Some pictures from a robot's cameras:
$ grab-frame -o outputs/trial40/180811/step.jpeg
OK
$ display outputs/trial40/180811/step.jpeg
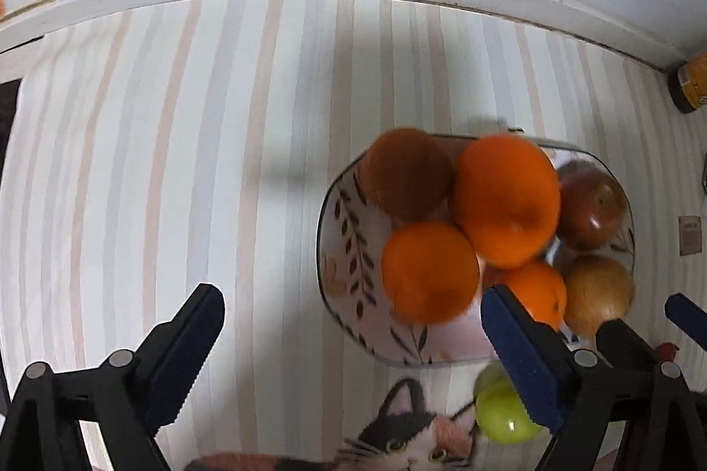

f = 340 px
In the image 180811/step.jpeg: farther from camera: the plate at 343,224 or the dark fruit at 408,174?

Looks like the plate.

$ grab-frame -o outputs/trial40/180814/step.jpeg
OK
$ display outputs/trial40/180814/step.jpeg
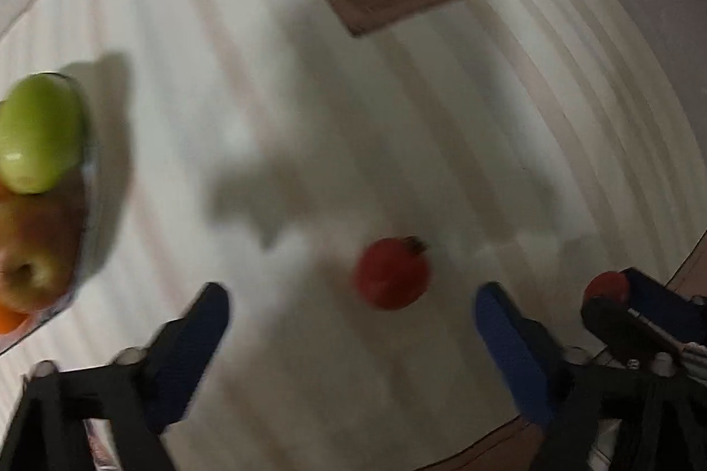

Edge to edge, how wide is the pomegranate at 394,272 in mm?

Looks like 33 millimeters.

